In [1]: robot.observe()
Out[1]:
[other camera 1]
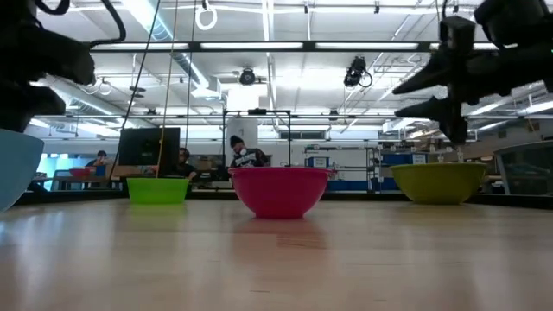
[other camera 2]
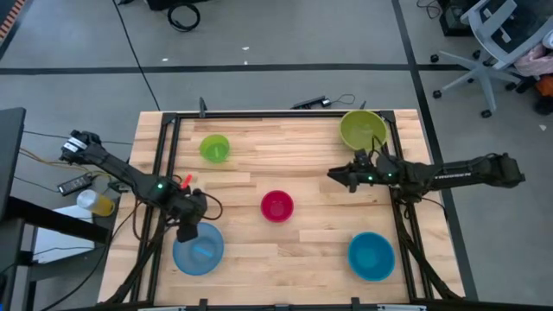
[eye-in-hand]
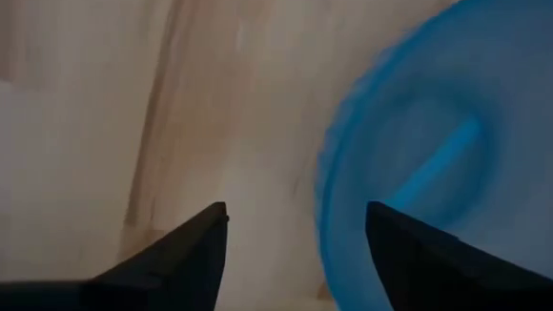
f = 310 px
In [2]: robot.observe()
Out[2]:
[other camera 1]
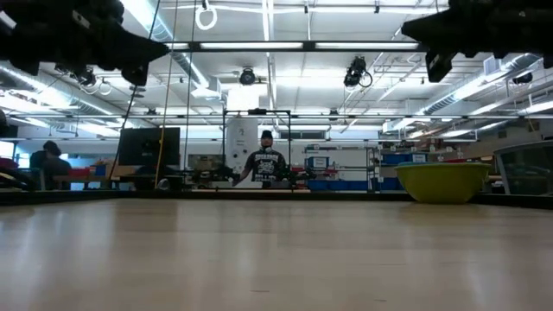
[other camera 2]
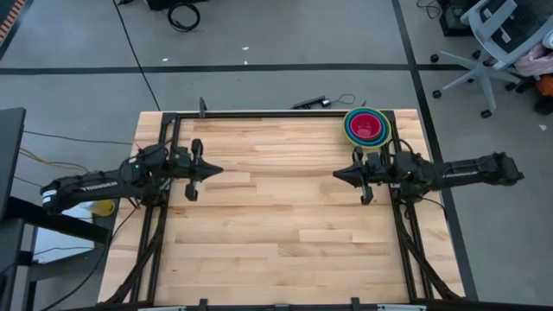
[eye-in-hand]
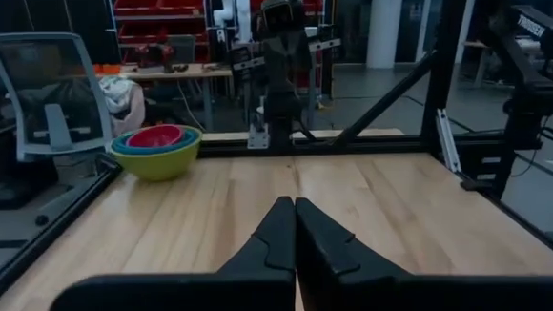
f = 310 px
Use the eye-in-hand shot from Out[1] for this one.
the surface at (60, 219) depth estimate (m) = 0.17
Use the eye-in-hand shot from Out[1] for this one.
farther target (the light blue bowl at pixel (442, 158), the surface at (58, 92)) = light blue bowl at pixel (442, 158)
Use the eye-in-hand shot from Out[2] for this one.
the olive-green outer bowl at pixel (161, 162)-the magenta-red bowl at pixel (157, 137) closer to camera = olive-green outer bowl
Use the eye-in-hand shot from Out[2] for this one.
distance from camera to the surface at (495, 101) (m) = 3.82
